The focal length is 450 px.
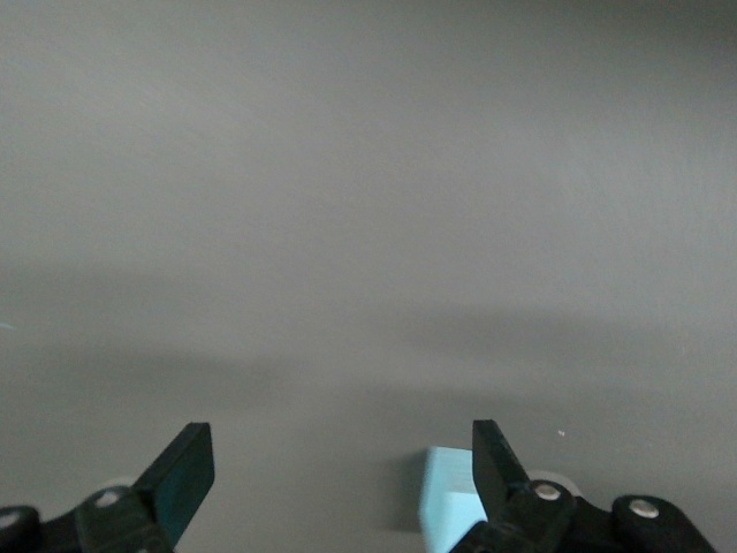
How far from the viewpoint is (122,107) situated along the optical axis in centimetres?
29.6

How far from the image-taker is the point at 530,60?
0.296m

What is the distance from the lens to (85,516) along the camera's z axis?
0.099 meters

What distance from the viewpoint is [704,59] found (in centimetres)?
29.8

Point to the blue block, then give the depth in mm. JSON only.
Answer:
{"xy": [446, 507], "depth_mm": 291}

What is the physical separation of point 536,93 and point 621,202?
97 mm

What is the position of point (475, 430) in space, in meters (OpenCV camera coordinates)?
(0.033, 0.048, 0.145)

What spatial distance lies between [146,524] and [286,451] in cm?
26.1

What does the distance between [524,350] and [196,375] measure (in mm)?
241

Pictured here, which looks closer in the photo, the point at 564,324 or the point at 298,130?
the point at 298,130

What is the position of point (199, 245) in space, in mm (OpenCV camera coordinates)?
(-120, -25, 311)

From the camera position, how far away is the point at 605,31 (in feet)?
0.964

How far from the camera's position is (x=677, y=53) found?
297 millimetres

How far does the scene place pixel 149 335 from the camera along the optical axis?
1.051 ft

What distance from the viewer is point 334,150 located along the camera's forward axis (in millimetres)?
303

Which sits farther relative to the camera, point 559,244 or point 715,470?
point 715,470

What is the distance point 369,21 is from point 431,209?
12.9 cm
